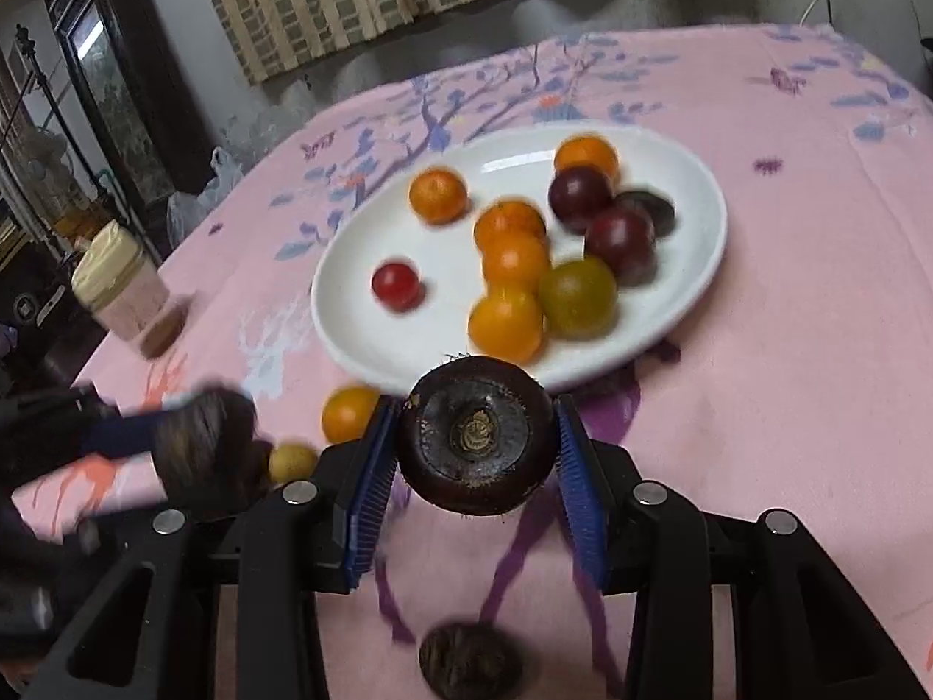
Suppose the image is mirrored so that its top and bottom trade places. Is the lidded jar then on the left or right side?
left
To grab the small yellow fruit @ x=292, y=460 from the side while staying clear of the greenish plum, approach from its right or left side, camera's view?
left
Using a depth slice that isolates whichever of the lidded jar and the small yellow fruit @ x=292, y=460 is nearer, would the slice exclude the small yellow fruit @ x=292, y=460?
no
To move the white plate @ x=694, y=232 toward the frame edge it is already nearest, should the wrist yaw right or left?
left
Would someone who claims the white plate @ x=694, y=232 lies right of the image centre be mistaken?
no
If this image were projected onto a thin translucent screen, which side of the loose orange @ x=348, y=412 would the greenish plum seem to be on, right or left, to someone standing behind the screen?
left
